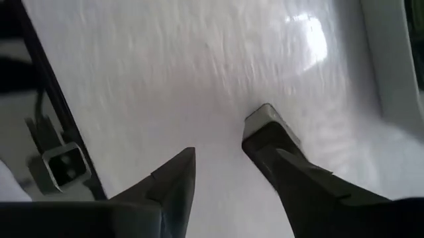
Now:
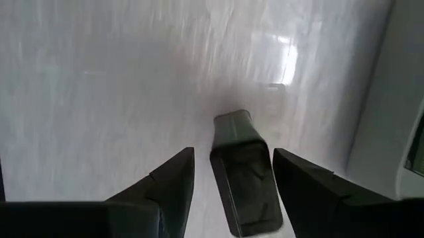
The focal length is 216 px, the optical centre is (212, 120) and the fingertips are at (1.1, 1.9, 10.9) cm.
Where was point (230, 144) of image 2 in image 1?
[251, 135]
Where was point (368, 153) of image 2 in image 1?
[393, 94]
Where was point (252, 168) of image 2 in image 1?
[275, 144]
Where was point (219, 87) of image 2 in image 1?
[239, 94]
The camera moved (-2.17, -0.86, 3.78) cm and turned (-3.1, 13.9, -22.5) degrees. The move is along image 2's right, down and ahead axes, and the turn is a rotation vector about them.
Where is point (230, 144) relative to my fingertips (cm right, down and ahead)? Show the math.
In image 1: (251, 135)
Lens distortion: small
With the camera's turn undone = (251, 135) rotated by (3.1, -13.9, 22.5) degrees = (193, 127)
Disparity in x = 193 - 230 = -37 px
Pixels from centre = 193 - 212 = -19 px
Depth = (focal length * move right - pixels from centre * move ahead) / disparity = (216 * (-2.17) - (-19) * 3.78) / (-37) = (-468.72 - (-71.82)) / (-37) = -396.9 / (-37) = 10.7 cm
Right of the camera = (x - centre x) * depth / focal length = (230 - 212) * 10.7 / 216 = 0.9 cm
Down from the camera = (y - centre y) * depth / focal length = (144 - 120) * 10.7 / 216 = 1.2 cm
From the fingertips = (right, down, depth) - fingertips = (0.9, 1.2, 10.7) - (1.1, 1.9, 10.9) = (-0.2, -0.7, -0.2) cm
Between the fingers? yes
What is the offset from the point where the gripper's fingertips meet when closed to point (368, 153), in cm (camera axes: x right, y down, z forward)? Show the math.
In image 1: (393, 94)
Lens distortion: small
With the camera's turn undone = (393, 94) rotated by (3.1, -13.9, 22.5) degrees = (317, 139)
Disparity in x = 317 - 368 = -51 px
Pixels from centre = 317 - 212 = 105 px
Depth = (focal length * move right - pixels from centre * move ahead) / disparity = (216 * (-2.17) - 105 * 3.78) / (-51) = (-468.72 - 396.9) / (-51) = -865.62 / (-51) = 17.0 cm
Right of the camera ~ 12.5 cm
Down from the camera ~ 2.7 cm
From the fingertips = (right, down, depth) - fingertips = (12.5, 2.7, 17.0) - (1.1, 1.9, 10.9) = (11.4, 0.8, 6.1) cm
Between the fingers? no
